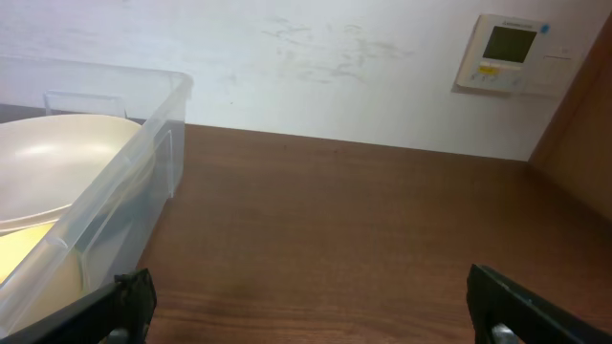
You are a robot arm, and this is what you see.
The container near x=69, y=87: how far in front of the fingers, along the direction the hand points?
Options: 2 inches | 13 inches | 7 inches | 4 inches
13 inches
For alignment with the container near x=69, y=87, is a rightward move of the end effector required?
Options: Yes | No
No
